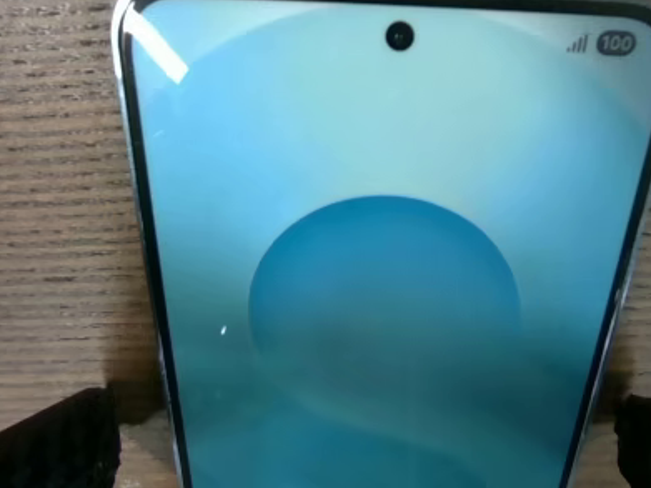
the phone seen at (397, 137) distance to camera: 7.6 centimetres
vertical aim offset for the phone seen at (397, 137), gripper frame: up by 5.0 centimetres
the phone seen at (397, 137) lateral offset from jaws: right by 0.3 centimetres
